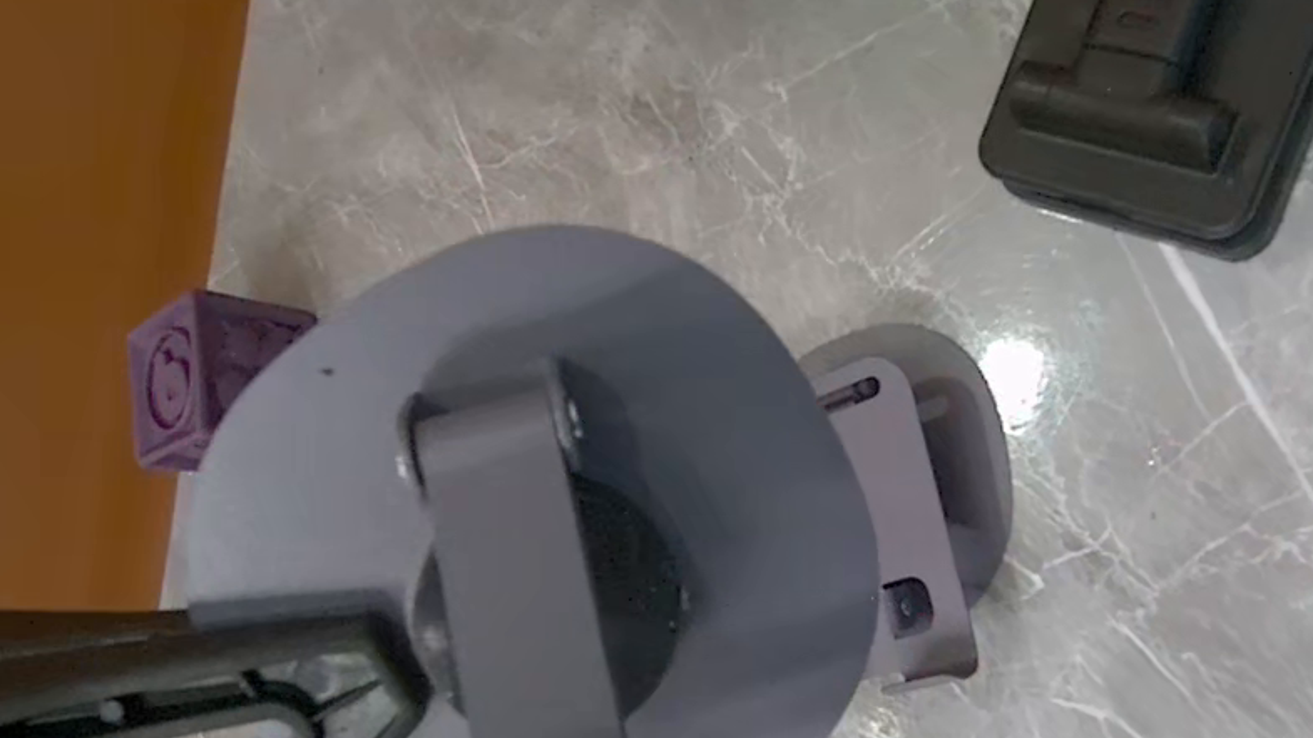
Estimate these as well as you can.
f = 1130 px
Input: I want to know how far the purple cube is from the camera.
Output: 445 millimeters
